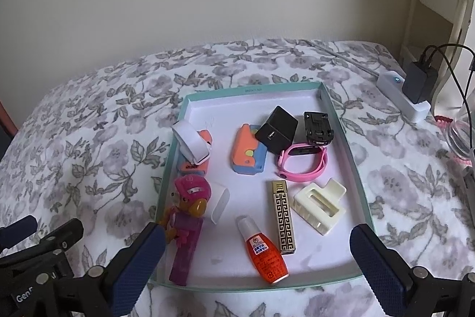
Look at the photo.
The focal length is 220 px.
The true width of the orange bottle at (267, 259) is 26 millimetres.
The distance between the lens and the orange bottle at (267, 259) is 198 millimetres.
